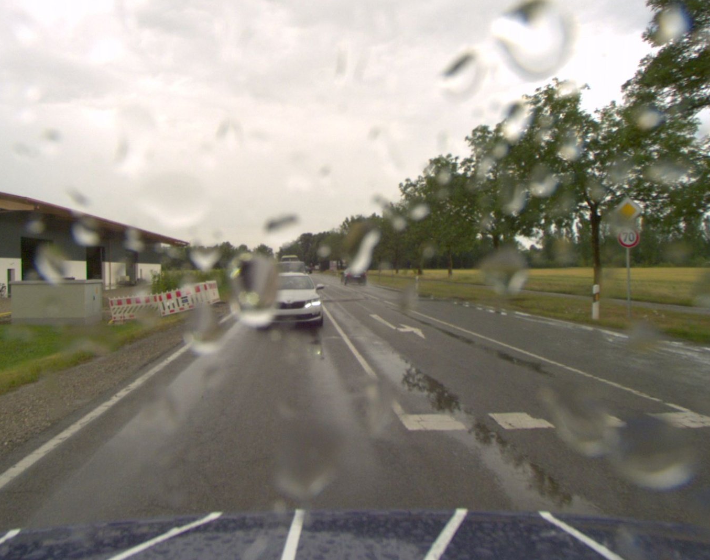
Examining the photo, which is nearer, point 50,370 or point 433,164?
point 50,370

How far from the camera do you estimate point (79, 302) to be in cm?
1917

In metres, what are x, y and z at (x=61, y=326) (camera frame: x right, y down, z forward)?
(-12.66, 2.00, 19.12)

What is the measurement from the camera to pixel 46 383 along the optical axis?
736 centimetres

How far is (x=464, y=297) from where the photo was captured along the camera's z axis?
86.2 feet

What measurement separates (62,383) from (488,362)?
7194 millimetres

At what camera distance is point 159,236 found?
73.0 meters

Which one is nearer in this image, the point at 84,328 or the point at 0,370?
the point at 0,370

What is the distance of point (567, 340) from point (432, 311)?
6.59 meters

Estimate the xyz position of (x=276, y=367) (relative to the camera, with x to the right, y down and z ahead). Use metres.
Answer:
(-1.36, 1.46, 7.91)

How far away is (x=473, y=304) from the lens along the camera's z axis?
20560 millimetres

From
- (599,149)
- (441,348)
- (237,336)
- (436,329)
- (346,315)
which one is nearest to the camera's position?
(441,348)

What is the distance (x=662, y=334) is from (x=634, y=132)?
8470 millimetres

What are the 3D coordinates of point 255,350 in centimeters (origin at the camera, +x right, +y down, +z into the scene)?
(-208, 143, 953)

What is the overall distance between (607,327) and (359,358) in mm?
7649

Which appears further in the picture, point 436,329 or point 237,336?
point 436,329

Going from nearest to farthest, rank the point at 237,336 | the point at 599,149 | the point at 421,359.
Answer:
the point at 421,359
the point at 237,336
the point at 599,149

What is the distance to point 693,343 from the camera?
11.1 m

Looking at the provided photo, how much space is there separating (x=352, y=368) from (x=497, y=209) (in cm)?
2439

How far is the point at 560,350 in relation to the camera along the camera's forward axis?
9.88 m

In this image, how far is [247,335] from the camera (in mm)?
11782

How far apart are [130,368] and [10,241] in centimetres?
3828

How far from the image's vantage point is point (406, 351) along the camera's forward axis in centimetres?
940
